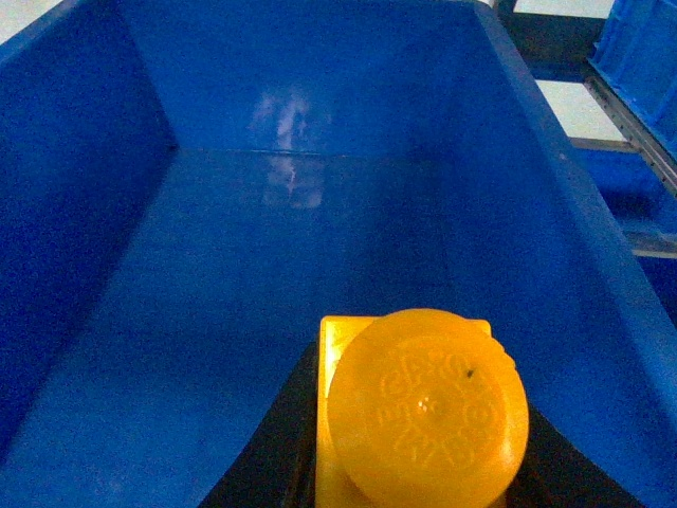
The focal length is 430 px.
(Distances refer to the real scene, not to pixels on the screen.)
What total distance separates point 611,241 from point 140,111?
42.7cm

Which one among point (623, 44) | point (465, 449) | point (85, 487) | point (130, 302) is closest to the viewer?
point (465, 449)

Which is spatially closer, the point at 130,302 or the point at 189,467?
the point at 189,467

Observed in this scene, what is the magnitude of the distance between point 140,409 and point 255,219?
0.203 meters

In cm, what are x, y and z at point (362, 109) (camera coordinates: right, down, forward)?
(1.5, -16.6, 45.7)

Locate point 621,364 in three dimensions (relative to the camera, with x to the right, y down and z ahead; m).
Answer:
(0.098, 0.036, 0.152)

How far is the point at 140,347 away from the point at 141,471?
0.094 m

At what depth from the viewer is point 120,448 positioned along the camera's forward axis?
0.273 metres

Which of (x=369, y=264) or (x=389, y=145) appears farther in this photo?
(x=389, y=145)

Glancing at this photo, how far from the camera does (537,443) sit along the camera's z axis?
0.067 meters

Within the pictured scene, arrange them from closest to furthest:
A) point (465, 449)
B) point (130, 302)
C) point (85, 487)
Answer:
point (465, 449)
point (85, 487)
point (130, 302)

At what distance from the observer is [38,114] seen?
300 mm

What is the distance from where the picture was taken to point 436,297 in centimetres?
36.9

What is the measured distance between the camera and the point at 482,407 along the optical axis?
63 mm

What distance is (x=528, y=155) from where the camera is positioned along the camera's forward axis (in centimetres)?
24.0

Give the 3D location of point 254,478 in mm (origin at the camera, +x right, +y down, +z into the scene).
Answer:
(-14, 31, 61)

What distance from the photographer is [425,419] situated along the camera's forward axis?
0.205 feet

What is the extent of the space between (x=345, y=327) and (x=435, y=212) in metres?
0.374

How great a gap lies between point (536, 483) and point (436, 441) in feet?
0.053

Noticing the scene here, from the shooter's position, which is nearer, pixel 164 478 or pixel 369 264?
pixel 164 478

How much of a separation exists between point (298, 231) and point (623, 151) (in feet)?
1.960

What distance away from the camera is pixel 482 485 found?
60 millimetres

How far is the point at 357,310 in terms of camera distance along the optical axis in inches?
14.04
